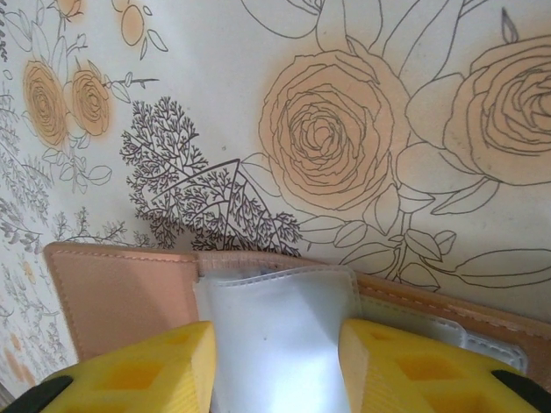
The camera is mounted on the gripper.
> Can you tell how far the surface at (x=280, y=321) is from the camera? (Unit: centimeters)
9.1 cm
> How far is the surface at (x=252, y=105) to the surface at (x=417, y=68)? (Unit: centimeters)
4.3 cm
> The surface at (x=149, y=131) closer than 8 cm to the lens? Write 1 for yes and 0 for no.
0
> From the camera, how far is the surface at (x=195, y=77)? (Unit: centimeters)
10.3 cm
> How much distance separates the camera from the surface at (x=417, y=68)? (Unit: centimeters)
6.9 cm
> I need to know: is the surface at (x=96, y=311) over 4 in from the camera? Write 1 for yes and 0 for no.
1
